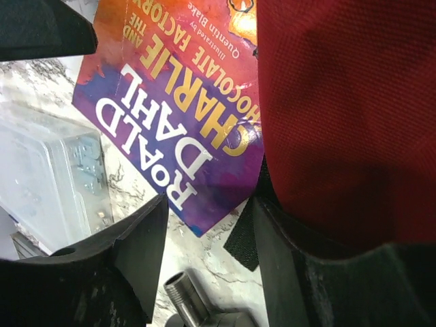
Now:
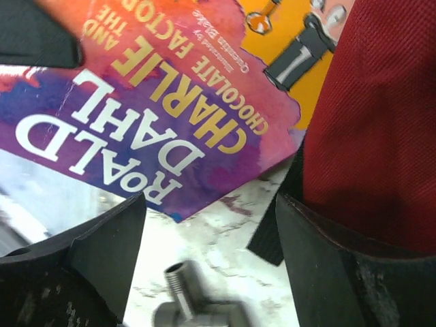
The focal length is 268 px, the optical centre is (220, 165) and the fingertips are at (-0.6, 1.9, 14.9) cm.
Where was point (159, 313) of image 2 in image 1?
[170, 326]
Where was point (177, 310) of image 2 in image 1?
[184, 323]
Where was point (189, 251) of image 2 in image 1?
[188, 258]
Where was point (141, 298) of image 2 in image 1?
[158, 309]
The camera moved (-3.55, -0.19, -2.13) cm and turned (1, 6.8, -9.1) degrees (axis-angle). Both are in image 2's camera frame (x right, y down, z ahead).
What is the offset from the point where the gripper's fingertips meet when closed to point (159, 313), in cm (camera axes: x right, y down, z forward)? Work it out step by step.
Match in image 1: (170, 326)
Lens distortion: small
With the camera's turn undone = (170, 326) rotated by (-1, -6.8, 9.1) degrees = (109, 325)
Disparity in x = 109 − 159 = -50 px
Pixels from centre = 109 − 220 = -111 px
Depth = (focal length × move right − pixels from centre × move ahead) / disparity = (268 × (-3.55) − (-111) × (-2.13)) / (-50) = (-951.4 − 236.43) / (-50) = -1187.83 / (-50) = 23.8 cm
Right of the camera ≈ -5.4 cm
Down from the camera ≈ 13.3 cm
Offset = (right, down, depth) − fingertips = (-5.4, 13.3, 23.8) − (-0.6, 1.9, 14.9) = (-4.8, 11.4, 8.9) cm
Between the fingers? no
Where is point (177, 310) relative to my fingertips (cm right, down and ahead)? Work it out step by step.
Match in image 1: (184, 323)
Lens distortion: small
With the camera's turn undone = (184, 323) rotated by (-1, -6.8, 9.1) degrees = (124, 324)
Disparity in x = 124 − 177 = -53 px
Pixels from centre = 124 − 220 = -96 px
Depth = (focal length × move right − pixels from centre × move ahead) / disparity = (268 × (-3.55) − (-96) × (-2.13)) / (-53) = (-951.4 − 204.48) / (-53) = -1155.88 / (-53) = 21.8 cm
Right of the camera ≈ -3.5 cm
Down from the camera ≈ 11.9 cm
Offset = (right, down, depth) − fingertips = (-3.5, 11.9, 21.8) − (-0.6, 1.9, 14.9) = (-2.9, 10.0, 6.9) cm
Between the fingers? no
